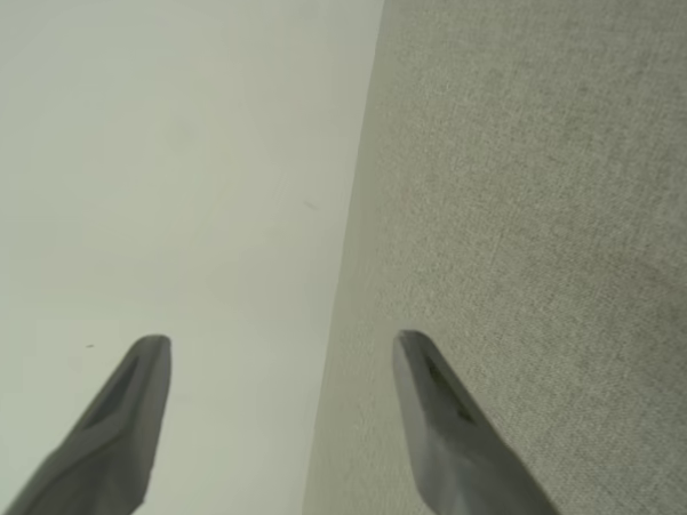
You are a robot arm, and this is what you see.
Quick check: how far is the spot at pixel (518, 275) from the spot at pixel (446, 393)? Report lengths in cm. Use a full sentence. -> A straight line from the spot at pixel (518, 275) to the spot at pixel (446, 393) would be 12.4 cm long.
The spot at pixel (650, 505) is how far from the spot at pixel (463, 488)? Report lengths in cm. Use a full sentence. -> Measured point to point, the spot at pixel (463, 488) and the spot at pixel (650, 505) are 10.7 cm apart.
Estimate the camera's range to the spot at pixel (125, 69). Report lengths in cm. Use a full sentence. -> The spot at pixel (125, 69) lies at roughly 54.8 cm from the camera.
Okay, the spot at pixel (650, 505) versus the spot at pixel (316, 495): which one's closer to the camera? Use a full sentence. -> For the spot at pixel (650, 505) versus the spot at pixel (316, 495), closer to the camera is the spot at pixel (650, 505).
what is distance of the spot at pixel (330, 226) to the camera
Report lengths in cm. Use a full sentence. -> The distance between the lens and the spot at pixel (330, 226) is 65.1 cm.
5.6 cm — is the spot at pixel (446, 393) closer than that to the camera? (Y/N) -> N
Estimate how far from the lens the spot at pixel (518, 275) is. Report lengths in cm. Use a full sentence. -> Along the camera's viewing axis, the spot at pixel (518, 275) is 20.8 cm out.
